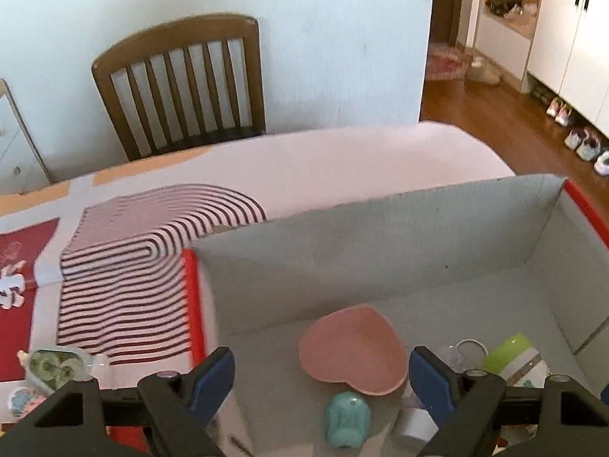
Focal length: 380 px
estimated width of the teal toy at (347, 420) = 3cm
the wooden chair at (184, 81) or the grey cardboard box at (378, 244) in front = the grey cardboard box
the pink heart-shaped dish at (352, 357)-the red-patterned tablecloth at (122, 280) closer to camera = the pink heart-shaped dish
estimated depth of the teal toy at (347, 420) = 23cm
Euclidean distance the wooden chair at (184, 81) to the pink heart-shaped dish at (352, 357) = 97cm
